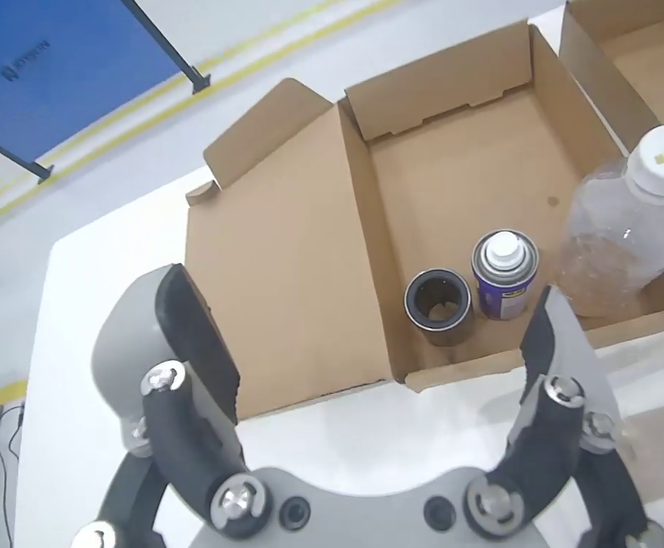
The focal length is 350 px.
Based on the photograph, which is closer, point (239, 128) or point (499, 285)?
point (499, 285)

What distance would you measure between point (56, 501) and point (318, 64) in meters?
2.045

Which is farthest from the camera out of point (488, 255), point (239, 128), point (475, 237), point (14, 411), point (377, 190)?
point (14, 411)

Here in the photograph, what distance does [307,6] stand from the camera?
2.013 metres

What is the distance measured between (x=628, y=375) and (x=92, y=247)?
0.721 metres

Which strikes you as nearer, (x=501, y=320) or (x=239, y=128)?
(x=501, y=320)

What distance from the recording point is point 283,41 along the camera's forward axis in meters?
2.085

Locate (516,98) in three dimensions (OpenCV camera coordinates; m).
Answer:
(0.208, -0.200, 0.365)

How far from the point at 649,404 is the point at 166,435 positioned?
12.64 inches

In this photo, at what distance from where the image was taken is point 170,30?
2037 millimetres

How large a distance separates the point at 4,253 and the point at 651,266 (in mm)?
3409

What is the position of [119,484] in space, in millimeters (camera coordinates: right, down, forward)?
(-50, 49, 83)

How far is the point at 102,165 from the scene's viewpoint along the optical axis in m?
2.401

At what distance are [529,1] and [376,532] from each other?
6.958 feet

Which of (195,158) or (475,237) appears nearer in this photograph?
(475,237)

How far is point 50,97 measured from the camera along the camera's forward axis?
227.9 cm

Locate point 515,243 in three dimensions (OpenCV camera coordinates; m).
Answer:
(0.113, -0.019, 0.201)

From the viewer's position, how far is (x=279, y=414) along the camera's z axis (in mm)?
351

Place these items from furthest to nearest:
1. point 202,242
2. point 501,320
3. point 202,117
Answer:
1. point 202,117
2. point 202,242
3. point 501,320

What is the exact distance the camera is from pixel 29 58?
2029 mm

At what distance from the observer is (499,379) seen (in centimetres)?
28.1

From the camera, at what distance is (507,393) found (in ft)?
0.900

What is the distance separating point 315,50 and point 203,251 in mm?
1925
